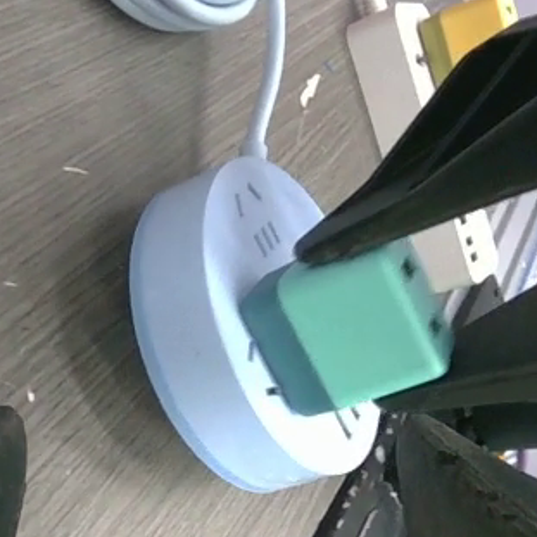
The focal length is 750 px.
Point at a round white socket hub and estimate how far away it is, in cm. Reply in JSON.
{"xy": [223, 227], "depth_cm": 21.4}
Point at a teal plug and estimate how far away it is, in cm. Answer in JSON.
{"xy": [346, 322], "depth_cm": 19.5}
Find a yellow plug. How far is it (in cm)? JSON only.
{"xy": [461, 25], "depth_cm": 39.2}
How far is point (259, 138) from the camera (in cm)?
28.1
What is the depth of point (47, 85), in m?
0.240
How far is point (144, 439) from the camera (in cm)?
24.9
